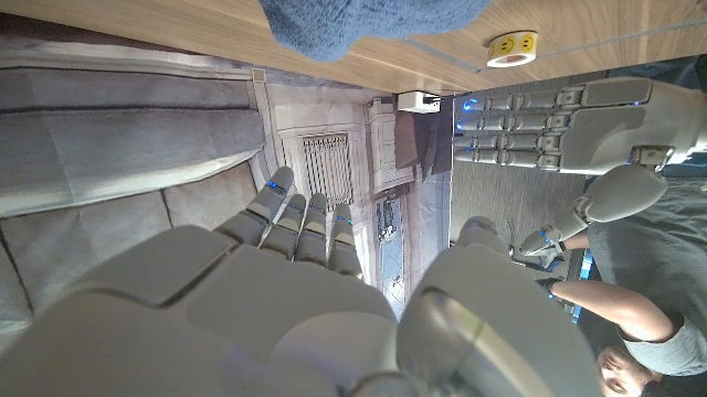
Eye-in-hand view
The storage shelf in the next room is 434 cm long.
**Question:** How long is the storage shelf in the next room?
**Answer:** The storage shelf in the next room is 434 cm long.

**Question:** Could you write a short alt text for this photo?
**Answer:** Two grey robotic hands reach out near a table, with a person in a grey shirt off to the side.

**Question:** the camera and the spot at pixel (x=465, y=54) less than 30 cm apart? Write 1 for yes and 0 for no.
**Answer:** 0

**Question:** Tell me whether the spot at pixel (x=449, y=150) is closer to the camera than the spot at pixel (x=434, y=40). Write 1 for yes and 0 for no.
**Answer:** 0

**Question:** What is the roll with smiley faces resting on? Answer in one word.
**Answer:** Table

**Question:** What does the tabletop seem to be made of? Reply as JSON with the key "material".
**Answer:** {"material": "wood"}

